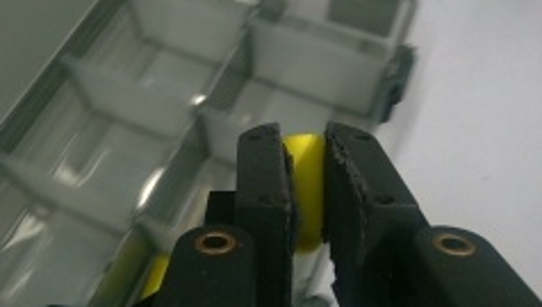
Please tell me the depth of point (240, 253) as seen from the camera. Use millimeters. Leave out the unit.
68

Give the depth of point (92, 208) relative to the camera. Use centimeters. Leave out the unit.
19.2

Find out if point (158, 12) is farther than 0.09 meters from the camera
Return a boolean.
True

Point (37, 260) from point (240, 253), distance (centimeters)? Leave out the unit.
16.9

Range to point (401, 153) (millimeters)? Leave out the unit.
236

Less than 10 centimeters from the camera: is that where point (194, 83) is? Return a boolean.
False

